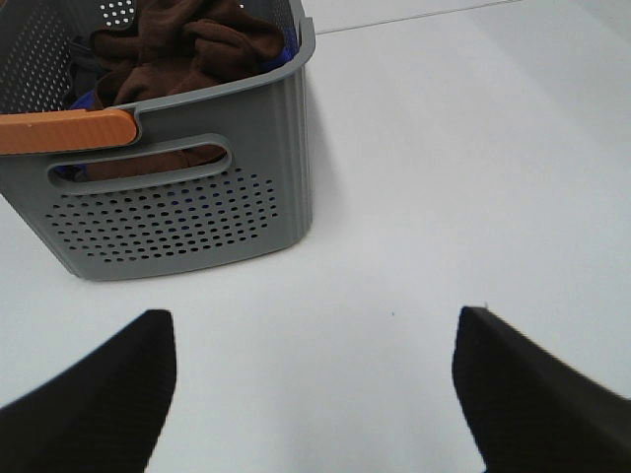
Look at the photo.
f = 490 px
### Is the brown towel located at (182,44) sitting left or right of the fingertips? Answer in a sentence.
The lateral correction needed for the brown towel located at (182,44) is to the left.

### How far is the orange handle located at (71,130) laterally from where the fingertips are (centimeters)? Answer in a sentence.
I need to move sideways to line up with the orange handle located at (71,130), and the move is 13.8cm left.

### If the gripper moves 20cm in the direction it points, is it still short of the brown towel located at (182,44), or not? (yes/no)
Yes.

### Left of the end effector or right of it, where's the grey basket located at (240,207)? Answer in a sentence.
With the gripper as reference, the grey basket located at (240,207) sits to the left.

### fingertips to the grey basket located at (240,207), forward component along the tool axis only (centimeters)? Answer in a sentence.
Moving straight along its axis, the tool tip reaches the level of the grey basket located at (240,207) after 25.6cm.

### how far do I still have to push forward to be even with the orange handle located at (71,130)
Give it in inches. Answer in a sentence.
The forward offset of the orange handle located at (71,130) from the gripper's fingertips along the approach axis is 7.3in.

